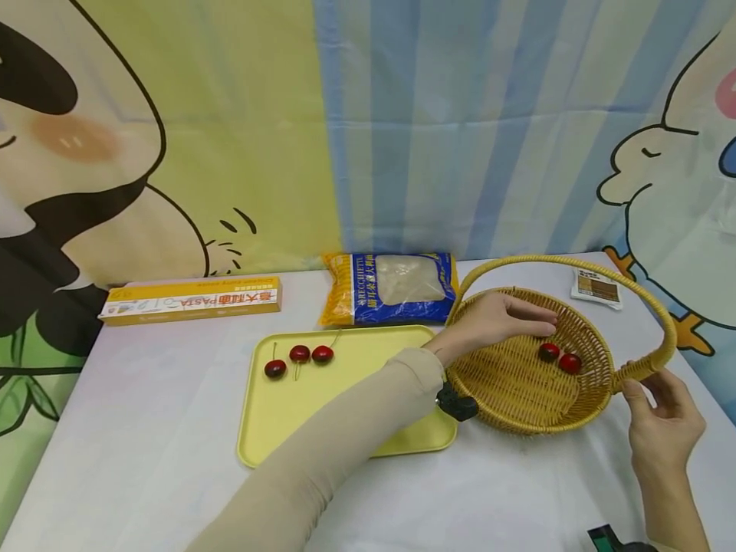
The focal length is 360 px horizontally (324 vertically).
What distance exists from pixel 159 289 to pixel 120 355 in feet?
0.422

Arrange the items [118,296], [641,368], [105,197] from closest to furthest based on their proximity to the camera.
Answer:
[641,368]
[105,197]
[118,296]

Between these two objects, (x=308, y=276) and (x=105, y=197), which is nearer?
(x=105, y=197)

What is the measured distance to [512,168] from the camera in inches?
23.06

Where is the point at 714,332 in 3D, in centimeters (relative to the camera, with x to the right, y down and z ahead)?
(60.5, 11.0, 57.6)

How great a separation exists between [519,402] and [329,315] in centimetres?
34.1

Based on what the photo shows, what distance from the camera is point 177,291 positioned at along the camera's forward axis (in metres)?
0.656

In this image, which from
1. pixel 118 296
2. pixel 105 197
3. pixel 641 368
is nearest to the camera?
pixel 641 368

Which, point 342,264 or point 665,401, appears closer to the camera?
point 665,401

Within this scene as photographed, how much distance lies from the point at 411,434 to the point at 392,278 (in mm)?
291

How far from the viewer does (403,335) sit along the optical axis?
60.1 centimetres

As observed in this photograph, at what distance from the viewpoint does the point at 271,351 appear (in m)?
0.605

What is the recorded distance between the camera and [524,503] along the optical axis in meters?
0.454

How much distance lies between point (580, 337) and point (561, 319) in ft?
0.137

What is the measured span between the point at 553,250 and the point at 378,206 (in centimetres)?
41.7

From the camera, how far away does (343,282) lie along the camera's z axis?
2.110 feet

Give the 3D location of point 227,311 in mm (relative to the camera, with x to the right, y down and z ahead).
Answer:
(-243, 69, 650)

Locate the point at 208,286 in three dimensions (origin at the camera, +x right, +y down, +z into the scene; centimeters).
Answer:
(-28.0, 2.1, 66.2)

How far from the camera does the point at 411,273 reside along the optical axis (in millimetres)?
665

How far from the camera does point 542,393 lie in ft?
1.794

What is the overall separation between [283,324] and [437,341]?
32.5cm

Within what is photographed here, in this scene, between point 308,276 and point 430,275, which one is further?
point 308,276

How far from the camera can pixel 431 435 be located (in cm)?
50.7
